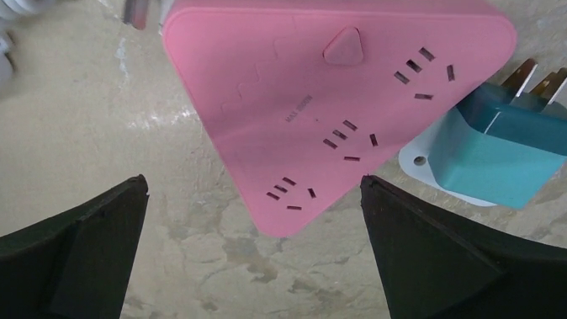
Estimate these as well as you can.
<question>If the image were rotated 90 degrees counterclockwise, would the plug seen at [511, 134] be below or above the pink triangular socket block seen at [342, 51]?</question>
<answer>Above</answer>
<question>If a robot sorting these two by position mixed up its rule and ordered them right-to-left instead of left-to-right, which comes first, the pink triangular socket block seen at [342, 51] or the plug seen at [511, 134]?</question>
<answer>The plug</answer>
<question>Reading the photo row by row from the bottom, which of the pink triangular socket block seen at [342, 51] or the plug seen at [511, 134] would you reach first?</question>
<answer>The plug</answer>
